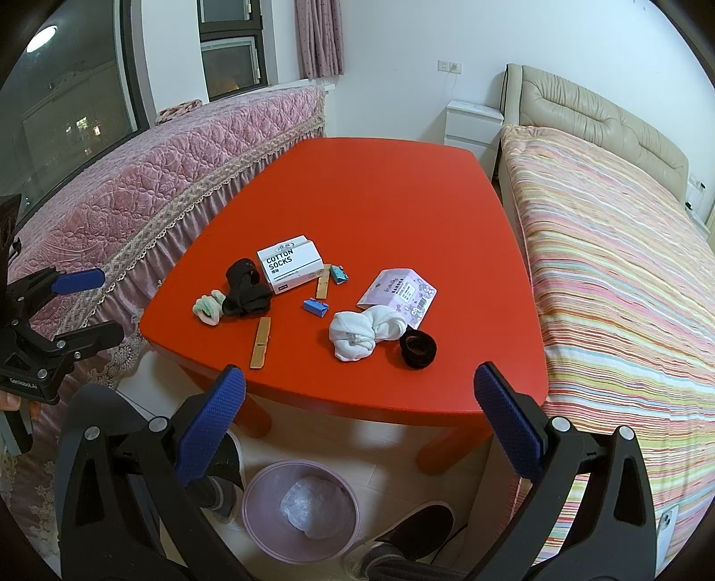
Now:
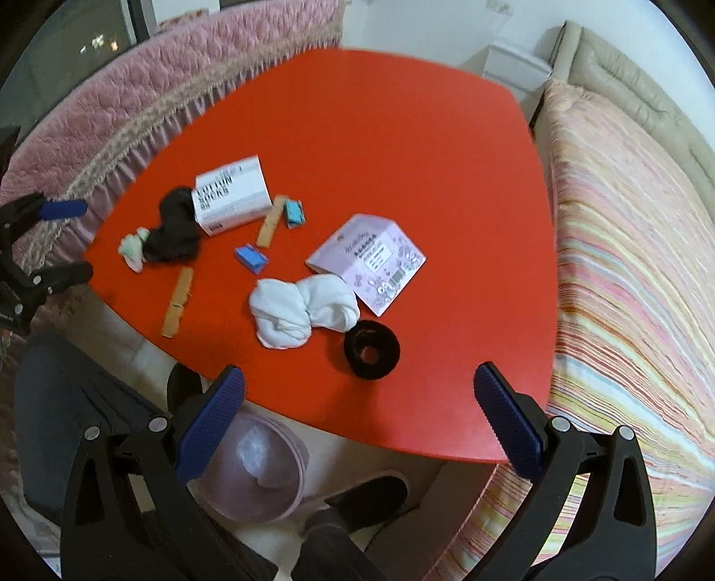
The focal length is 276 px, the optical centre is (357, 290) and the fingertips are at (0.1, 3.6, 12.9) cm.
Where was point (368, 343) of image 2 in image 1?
[414, 345]
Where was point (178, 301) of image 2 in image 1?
[262, 341]
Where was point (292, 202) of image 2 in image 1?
[335, 267]
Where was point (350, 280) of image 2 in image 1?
[394, 308]
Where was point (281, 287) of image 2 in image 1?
[352, 314]
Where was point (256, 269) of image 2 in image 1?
[321, 313]
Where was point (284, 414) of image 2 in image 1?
[363, 406]
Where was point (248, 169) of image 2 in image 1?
[302, 243]
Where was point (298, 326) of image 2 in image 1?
[368, 338]
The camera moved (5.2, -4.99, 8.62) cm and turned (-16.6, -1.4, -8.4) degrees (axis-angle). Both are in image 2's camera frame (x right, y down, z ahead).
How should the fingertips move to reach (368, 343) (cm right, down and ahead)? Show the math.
Match in image 1: (414, 345)
Lens distortion: small
Corrected for the turn = (414, 345) rotated by (16.6, 1.4, 8.4) degrees = (417, 273)
Shift in y = 273 − 343 = -70 px
Pixels from centre = 273 − 290 = -17 px
Depth = (focal length × move down − pixels from centre × move ahead) ÷ shift = (276 × (-4.99) − (-17) × 8.62) ÷ (-70) = (-1377.24 − (-146.54)) ÷ (-70) = -1230.7 ÷ (-70) = 17.6 cm
Right of the camera = (x − centre x) × depth ÷ focal length = (368 − 357) × 17.6 ÷ 276 = 0.7 cm
Down from the camera = (y − centre y) × depth ÷ focal length = (343 − 290) × 17.6 ÷ 276 = 3.4 cm
From the fingertips = (right, down, depth) − fingertips = (0.7, 3.4, 17.6) − (0.1, 3.6, 12.9) = (0.6, -0.2, 4.7) cm
Would closing now pinch that exact spot? no
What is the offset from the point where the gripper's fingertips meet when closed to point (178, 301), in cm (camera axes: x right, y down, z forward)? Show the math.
Match in image 1: (262, 341)
Lens distortion: too large to triangulate
Depth ≈ 18.9 cm
Right of the camera ≈ -14.4 cm
Down from the camera ≈ 0.9 cm
From the fingertips = (right, down, depth) − fingertips = (-14.4, 0.9, 18.9) − (0.1, 3.6, 12.9) = (-14.5, -2.7, 6.0) cm
Would closing now pinch that exact spot? no
